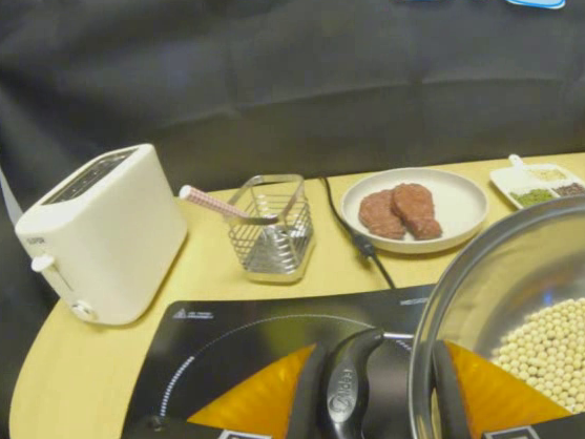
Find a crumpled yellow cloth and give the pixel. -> Not in frame
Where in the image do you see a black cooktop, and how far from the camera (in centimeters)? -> 226,334, 27 centimetres
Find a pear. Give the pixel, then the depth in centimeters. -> No pear in this image
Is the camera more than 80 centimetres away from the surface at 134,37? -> No
